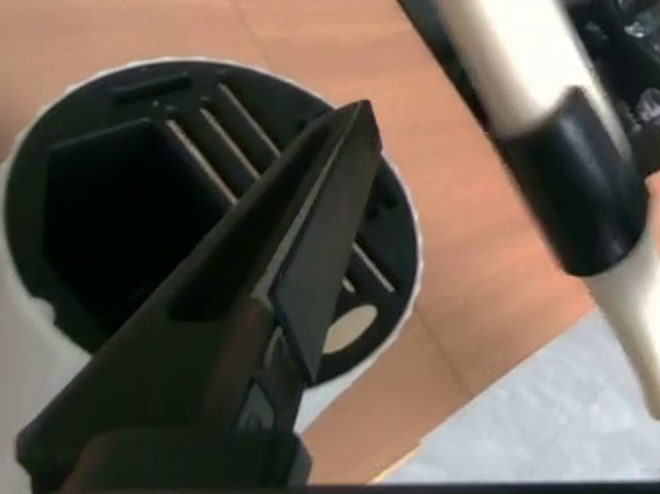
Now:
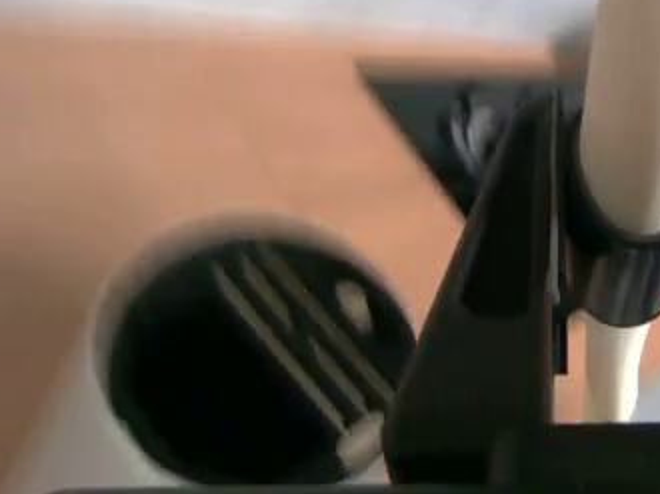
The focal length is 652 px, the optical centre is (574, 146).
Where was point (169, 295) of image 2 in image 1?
[97, 131]
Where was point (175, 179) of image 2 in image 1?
[132, 20]
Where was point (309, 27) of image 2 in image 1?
out of view
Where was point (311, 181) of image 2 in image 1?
[292, 39]
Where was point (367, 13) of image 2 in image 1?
out of view
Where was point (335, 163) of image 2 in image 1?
[319, 22]
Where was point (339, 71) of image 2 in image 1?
out of view
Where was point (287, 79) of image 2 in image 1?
out of view
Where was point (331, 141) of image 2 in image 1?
out of view
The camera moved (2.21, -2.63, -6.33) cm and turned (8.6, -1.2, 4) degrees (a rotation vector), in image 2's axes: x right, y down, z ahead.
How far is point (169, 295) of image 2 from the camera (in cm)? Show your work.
In image 1: (97, 131)
Lens distortion: too large to triangulate
Estimated depth ~ 27.7 cm
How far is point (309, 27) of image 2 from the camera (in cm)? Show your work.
In image 1: out of view, so can't triangulate
Estimated depth ~ 86.8 cm
